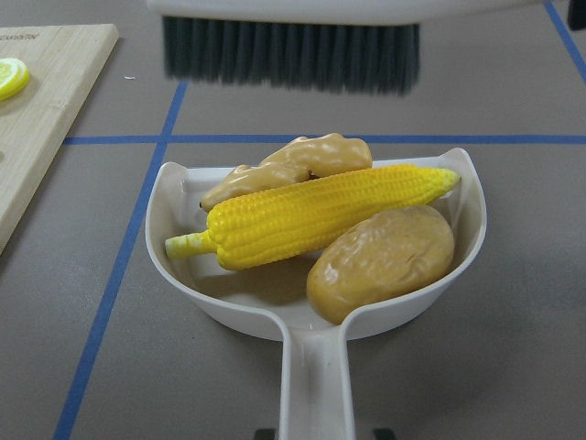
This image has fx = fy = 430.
### Estimate the distance between the camera and pixel (x=426, y=269). Measure in centimeters. Roughly is fine.
24 centimetres

### How far away does pixel (x=576, y=419) sit from the point where this was shot in centimeters? Roughly is fine.
23 centimetres

### How far is pixel (x=426, y=269) away from pixel (x=71, y=44) in centimeters? Roughly is fine.
45 centimetres

### Now find how far pixel (x=465, y=211) is from pixel (x=576, y=419). Measure in centimeters. Roughly is fine.
14 centimetres

### Based on this photo, what's the distance between pixel (x=116, y=102) and pixel (x=375, y=214) in centimeters? Roughly is fine.
30 centimetres

### Which is nearer to us in this shot, pixel (x=375, y=214) or pixel (x=71, y=44)?
Pixel (x=375, y=214)

### How far back from the lens is pixel (x=116, y=102) in centimeters? Roughly is fine.
43 centimetres

